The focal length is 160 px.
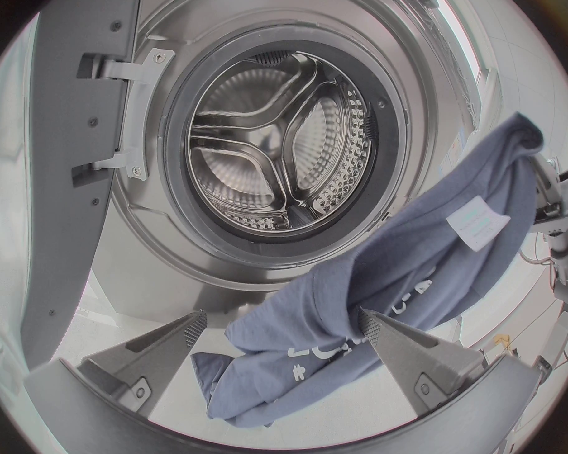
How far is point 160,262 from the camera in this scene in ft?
0.64

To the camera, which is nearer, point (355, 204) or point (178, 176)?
point (178, 176)

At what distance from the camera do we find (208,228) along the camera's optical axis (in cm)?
20.0

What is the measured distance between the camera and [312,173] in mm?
512

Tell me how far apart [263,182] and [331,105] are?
299 millimetres

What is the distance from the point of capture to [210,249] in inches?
8.37

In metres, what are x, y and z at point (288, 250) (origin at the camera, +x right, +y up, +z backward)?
(0.008, -0.041, -0.285)

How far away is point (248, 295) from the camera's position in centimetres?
29.5

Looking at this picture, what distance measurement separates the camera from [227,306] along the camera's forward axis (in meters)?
0.31

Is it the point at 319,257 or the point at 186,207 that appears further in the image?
the point at 319,257

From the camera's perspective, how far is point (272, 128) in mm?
376

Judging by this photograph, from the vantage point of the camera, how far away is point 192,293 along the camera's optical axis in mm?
254

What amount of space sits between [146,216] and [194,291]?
15.8 cm

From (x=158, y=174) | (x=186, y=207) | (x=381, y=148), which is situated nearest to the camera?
(x=158, y=174)

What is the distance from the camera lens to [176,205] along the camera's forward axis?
0.533 ft

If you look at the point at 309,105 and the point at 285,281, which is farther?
the point at 309,105

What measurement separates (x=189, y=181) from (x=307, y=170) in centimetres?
38.1

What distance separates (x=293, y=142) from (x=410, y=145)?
0.29 meters

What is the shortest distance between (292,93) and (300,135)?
11.3 cm

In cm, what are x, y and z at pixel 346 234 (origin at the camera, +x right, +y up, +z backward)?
(11.0, -1.2, -27.3)

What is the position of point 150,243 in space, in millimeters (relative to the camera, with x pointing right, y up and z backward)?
(-180, -22, -177)

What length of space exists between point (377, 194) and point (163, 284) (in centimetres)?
38.8

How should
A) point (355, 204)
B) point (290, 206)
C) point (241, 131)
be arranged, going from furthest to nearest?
point (290, 206), point (241, 131), point (355, 204)
